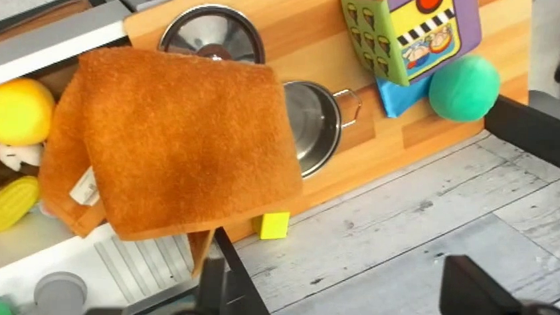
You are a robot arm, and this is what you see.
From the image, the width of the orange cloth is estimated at 151 mm.
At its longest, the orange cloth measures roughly 226 mm.
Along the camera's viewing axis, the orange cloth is 402 mm out.
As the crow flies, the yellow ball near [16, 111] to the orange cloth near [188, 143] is 162 mm.
